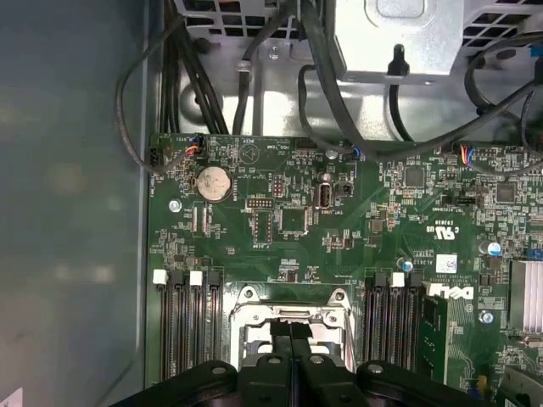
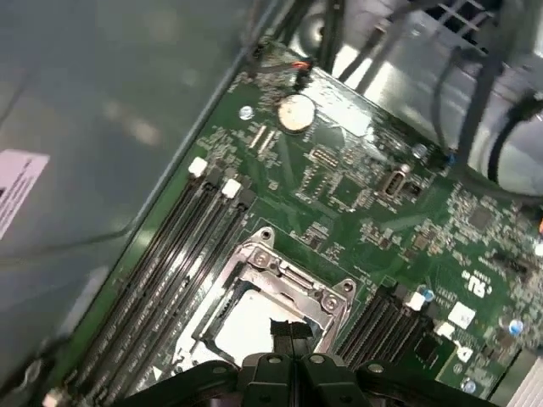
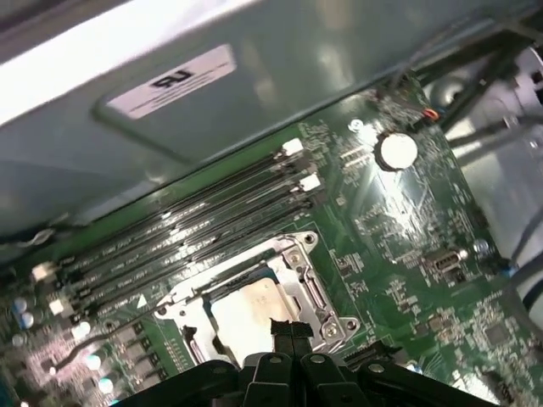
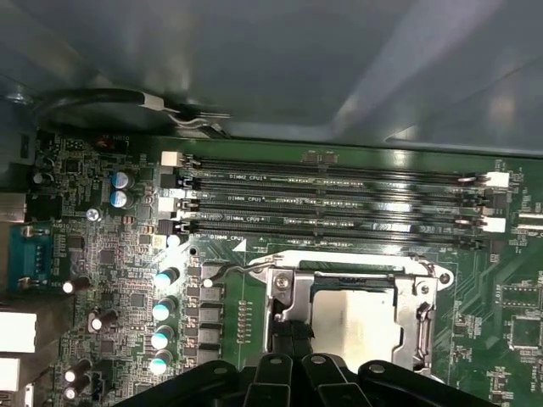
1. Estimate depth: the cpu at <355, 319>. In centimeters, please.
16.1 centimetres
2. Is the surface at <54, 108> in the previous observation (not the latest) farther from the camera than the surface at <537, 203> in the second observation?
no
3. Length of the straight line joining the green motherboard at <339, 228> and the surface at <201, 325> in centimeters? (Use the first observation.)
10.3 centimetres
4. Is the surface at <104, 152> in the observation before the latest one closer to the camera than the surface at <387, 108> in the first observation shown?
yes
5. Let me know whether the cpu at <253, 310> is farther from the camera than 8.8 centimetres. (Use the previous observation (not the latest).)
yes
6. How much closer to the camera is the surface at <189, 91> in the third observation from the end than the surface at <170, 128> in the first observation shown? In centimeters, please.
6.8 centimetres
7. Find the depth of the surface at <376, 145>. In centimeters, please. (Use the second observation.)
19.2 centimetres
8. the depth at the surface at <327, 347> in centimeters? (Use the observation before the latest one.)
19.2 centimetres
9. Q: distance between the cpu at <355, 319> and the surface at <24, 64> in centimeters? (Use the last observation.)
15.9 centimetres
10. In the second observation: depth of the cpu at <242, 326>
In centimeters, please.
18.6 centimetres
